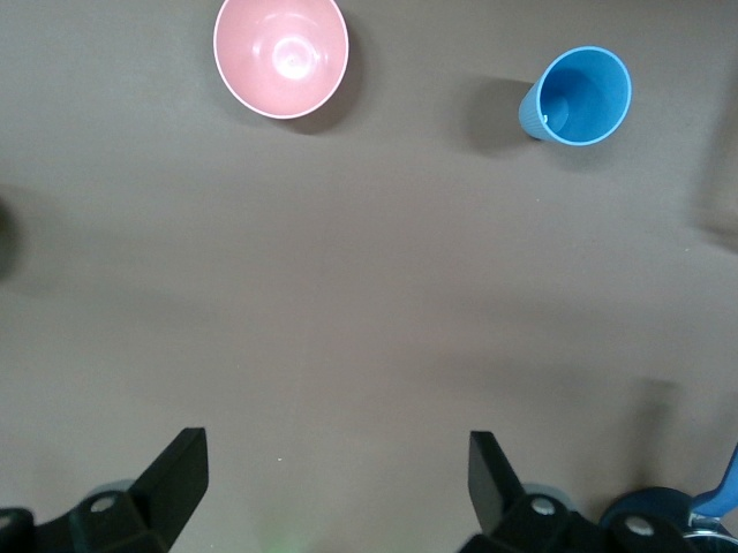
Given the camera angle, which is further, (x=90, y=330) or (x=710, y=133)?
(x=90, y=330)

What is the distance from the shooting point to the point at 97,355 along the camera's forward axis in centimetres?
58.2

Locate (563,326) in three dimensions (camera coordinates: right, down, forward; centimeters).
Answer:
(23.5, 5.9, 54.6)

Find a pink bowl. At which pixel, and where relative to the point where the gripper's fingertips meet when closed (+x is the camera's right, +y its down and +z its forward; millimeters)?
[283,55], offset (-87, -304, 323)

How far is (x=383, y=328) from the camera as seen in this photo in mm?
556

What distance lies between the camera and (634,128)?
0.492m

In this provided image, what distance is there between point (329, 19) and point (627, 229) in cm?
40.6

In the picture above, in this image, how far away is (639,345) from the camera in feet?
1.794

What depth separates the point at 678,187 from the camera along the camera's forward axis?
19.83 inches

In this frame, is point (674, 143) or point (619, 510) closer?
point (674, 143)

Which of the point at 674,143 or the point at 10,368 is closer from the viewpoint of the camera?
the point at 674,143

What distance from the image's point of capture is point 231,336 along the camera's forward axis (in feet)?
1.861

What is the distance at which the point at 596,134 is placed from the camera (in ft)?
1.355

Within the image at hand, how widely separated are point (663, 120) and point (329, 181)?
0.379 metres

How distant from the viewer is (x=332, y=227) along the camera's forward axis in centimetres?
53.1

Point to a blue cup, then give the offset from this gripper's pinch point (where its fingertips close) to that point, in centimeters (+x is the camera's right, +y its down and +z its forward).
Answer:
[575, 95], offset (22.5, -25.3, 30.1)

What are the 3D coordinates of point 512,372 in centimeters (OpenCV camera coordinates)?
(17.7, 11.9, 56.2)

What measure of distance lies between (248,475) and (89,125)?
0.489 meters

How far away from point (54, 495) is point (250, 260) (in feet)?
1.519
